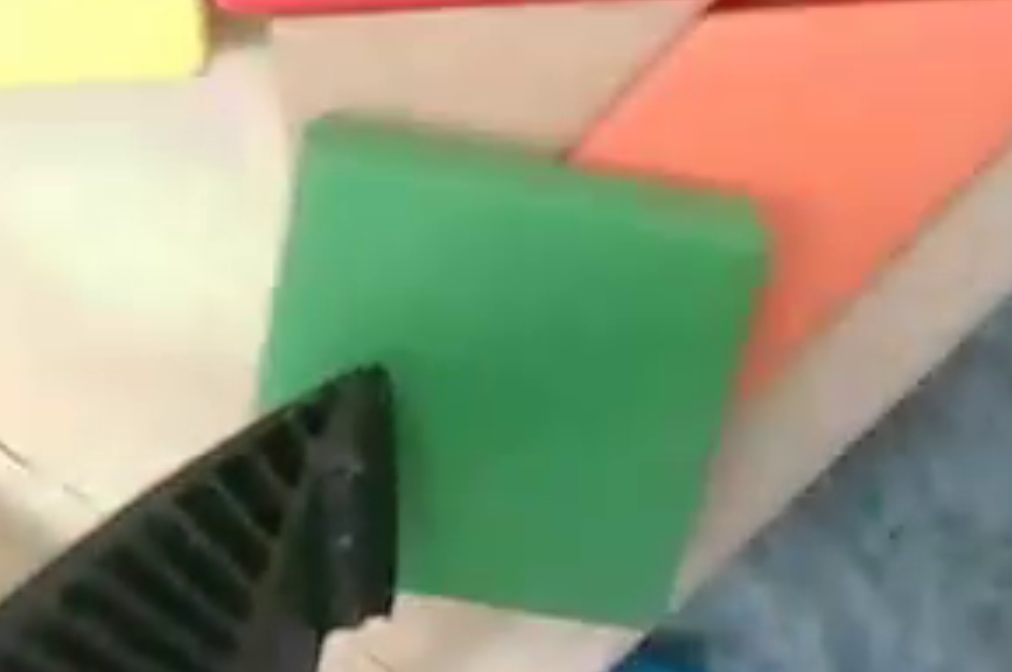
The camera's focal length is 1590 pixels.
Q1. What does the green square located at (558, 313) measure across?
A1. I'd estimate 1.4 in.

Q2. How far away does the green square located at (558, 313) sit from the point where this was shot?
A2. I'd estimate 4.8 in.

